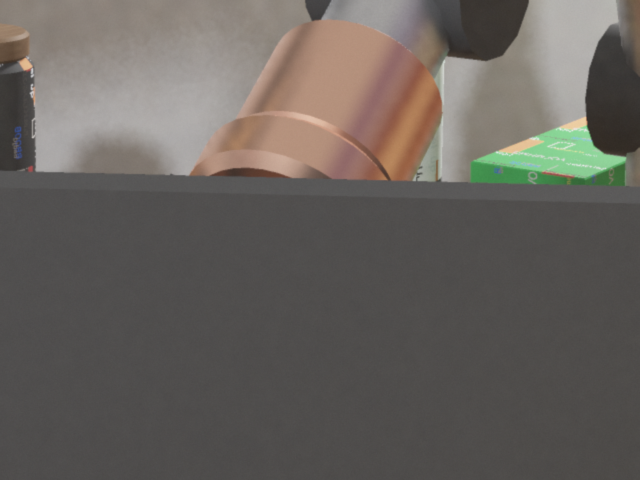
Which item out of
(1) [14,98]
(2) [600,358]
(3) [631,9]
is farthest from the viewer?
(1) [14,98]

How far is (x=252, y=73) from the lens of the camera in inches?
70.38

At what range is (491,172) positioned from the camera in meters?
1.424

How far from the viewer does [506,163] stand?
1.424m

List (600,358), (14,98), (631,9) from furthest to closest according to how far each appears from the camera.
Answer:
(14,98) → (631,9) → (600,358)

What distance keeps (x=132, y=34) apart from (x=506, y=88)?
26.2cm

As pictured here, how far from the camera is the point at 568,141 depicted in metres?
1.478

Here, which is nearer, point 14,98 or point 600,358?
point 600,358

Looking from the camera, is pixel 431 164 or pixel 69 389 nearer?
pixel 69 389

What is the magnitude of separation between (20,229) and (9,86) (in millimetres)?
762

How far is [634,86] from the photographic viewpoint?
1.271m

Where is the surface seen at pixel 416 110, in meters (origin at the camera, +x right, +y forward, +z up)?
(0.038, 1.007, 0.051)

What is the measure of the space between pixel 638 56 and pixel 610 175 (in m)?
0.166

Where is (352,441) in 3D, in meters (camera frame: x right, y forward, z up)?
(0.009, 0.752, -0.059)

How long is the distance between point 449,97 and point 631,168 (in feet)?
1.629

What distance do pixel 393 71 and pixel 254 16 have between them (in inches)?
30.78

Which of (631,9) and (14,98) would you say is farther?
(14,98)

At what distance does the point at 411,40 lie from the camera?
103.1 centimetres

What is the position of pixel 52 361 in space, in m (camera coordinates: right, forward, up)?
(-0.078, 0.751, -0.035)

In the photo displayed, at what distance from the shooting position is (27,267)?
29.28 inches

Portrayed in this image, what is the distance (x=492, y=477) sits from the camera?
75.2 centimetres

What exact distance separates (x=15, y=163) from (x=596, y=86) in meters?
0.389

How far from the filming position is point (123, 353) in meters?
0.749
